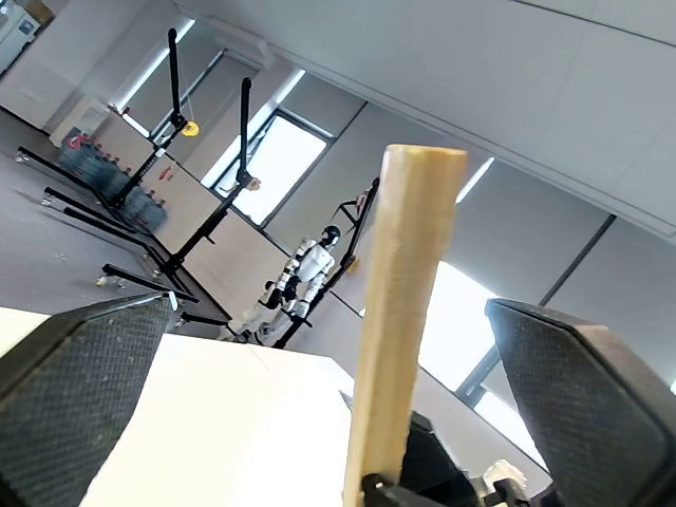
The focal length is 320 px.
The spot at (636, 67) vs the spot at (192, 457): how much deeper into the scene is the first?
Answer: about 1.012 metres
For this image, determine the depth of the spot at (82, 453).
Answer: about 0.060 metres
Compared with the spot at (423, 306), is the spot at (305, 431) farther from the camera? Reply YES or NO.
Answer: YES
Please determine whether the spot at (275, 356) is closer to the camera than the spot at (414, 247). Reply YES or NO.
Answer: NO
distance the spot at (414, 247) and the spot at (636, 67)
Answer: about 2.080 metres
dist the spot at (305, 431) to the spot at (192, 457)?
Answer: about 0.312 metres
